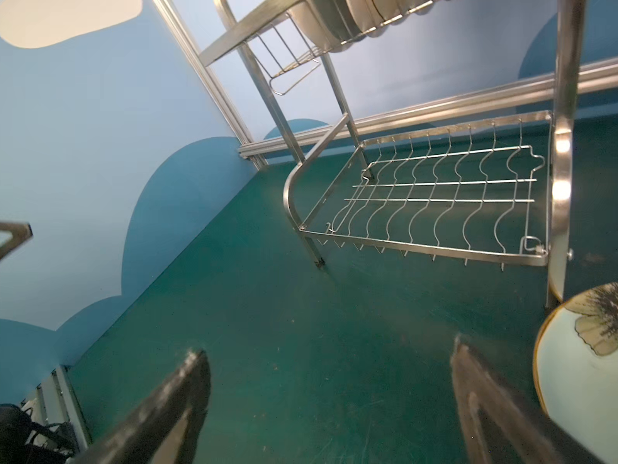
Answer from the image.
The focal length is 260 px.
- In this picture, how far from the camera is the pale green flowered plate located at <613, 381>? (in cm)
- The pale green flowered plate located at <613, 381> sits about 20.3cm away.
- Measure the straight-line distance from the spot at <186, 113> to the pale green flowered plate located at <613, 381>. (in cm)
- About 93.7cm apart.
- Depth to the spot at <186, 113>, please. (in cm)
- That's 76.9cm.
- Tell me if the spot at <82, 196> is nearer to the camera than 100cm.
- Yes
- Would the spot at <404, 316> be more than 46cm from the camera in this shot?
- No
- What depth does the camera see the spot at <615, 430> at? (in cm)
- Looks like 18.8cm.
